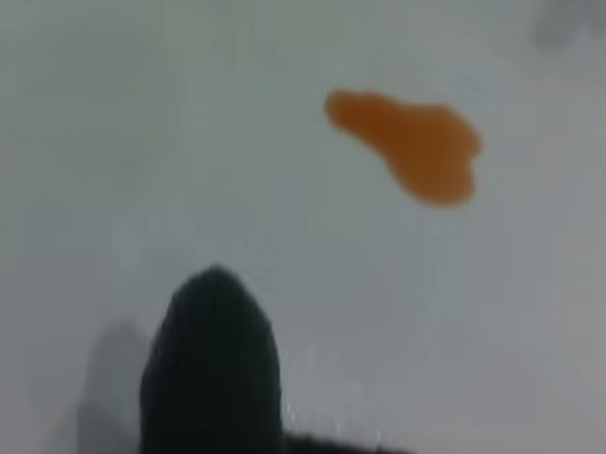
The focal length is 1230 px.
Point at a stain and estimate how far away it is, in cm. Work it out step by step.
Position in the image: (426, 142)
Endpoints: (366, 93), (474, 189)
Size in the image = √((474 - 366)² + (189 - 93)²) = 144 px
Real size ≈ 3.9 cm
Depth = focal length × real size / size in the image = 1230 × 3.9 / 144 = 33.3 cm
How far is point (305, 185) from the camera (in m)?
0.325
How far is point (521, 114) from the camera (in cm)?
36.6
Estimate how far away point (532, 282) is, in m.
0.327
